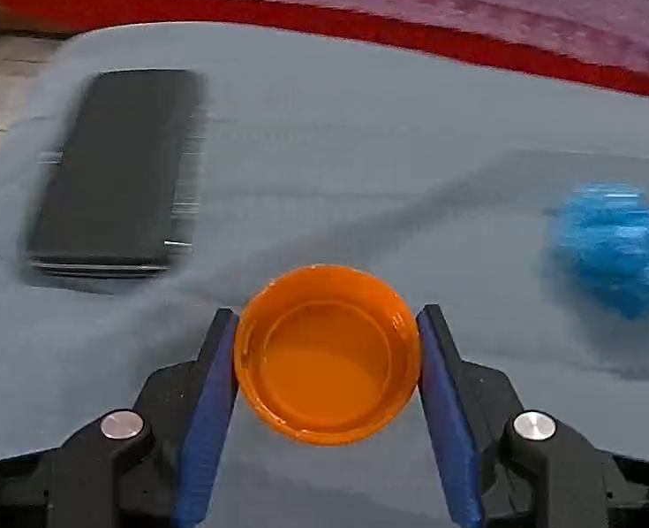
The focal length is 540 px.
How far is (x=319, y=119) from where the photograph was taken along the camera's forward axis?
32.7cm

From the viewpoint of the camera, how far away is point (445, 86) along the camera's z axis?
0.364 m

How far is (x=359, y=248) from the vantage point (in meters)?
0.264

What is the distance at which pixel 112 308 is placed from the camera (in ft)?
0.747

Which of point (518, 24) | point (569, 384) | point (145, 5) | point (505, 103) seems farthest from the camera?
point (145, 5)

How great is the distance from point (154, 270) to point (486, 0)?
102.6 cm

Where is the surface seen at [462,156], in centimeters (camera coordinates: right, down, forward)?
(8.1, -6.2, 31.0)

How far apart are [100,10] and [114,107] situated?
43.36 inches

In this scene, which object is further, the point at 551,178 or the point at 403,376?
the point at 551,178

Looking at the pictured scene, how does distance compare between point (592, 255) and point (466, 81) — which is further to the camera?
point (466, 81)

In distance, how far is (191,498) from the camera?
7.3 cm

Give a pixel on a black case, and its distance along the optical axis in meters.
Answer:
(119, 185), 0.267 meters

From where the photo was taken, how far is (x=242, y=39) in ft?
1.245

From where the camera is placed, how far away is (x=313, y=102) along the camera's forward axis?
338mm

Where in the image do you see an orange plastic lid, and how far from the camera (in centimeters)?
[328,366], 12.0 centimeters

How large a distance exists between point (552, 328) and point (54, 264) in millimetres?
240

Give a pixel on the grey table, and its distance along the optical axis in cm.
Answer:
(371,176), 29.5 cm

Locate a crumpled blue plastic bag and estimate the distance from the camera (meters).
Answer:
(627,260), 0.233 meters

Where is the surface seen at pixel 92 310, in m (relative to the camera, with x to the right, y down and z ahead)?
(-0.102, 0.023, 0.227)

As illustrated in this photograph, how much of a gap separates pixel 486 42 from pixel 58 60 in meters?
0.963

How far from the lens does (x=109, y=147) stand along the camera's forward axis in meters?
0.283
